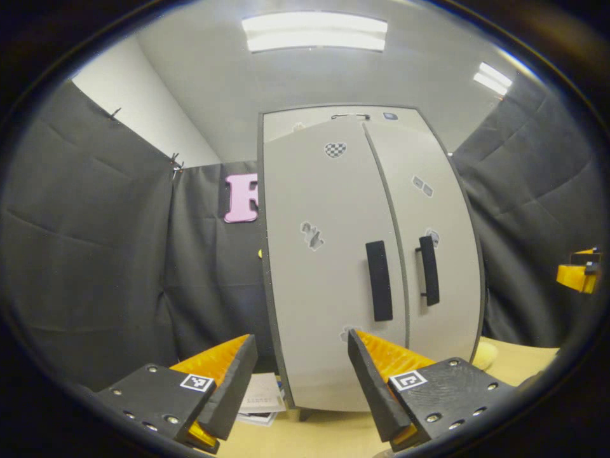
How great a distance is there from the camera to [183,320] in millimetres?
783

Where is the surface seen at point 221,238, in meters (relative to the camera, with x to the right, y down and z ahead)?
(-0.427, 0.056, 0.978)

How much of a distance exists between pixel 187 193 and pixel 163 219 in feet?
0.774

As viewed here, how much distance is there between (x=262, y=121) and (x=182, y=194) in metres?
0.786

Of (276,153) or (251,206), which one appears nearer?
(276,153)

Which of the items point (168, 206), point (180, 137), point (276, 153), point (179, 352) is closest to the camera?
point (276, 153)

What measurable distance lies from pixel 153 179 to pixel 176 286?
0.695m

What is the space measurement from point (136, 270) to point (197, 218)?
46.8 cm

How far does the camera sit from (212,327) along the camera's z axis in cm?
81.2

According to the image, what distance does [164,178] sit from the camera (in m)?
0.998

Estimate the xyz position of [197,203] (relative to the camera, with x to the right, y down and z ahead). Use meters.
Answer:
(-0.619, -0.172, 1.048)

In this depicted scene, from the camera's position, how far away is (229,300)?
871 millimetres

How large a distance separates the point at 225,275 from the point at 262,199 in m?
0.622

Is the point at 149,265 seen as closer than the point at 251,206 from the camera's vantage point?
Yes

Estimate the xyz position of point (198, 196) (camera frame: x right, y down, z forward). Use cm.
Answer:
(-62.3, -21.8, 106.6)

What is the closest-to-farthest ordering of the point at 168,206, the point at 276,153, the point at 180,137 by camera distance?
the point at 276,153 → the point at 168,206 → the point at 180,137

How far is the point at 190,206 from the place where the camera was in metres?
1.031

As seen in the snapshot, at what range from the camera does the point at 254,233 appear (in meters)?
1.002

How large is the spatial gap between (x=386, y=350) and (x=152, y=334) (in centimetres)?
102.4

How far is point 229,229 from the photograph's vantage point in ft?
3.293

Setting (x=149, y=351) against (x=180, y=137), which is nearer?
(x=149, y=351)

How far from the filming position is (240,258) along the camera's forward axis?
3.109 ft

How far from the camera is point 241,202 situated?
1082 millimetres
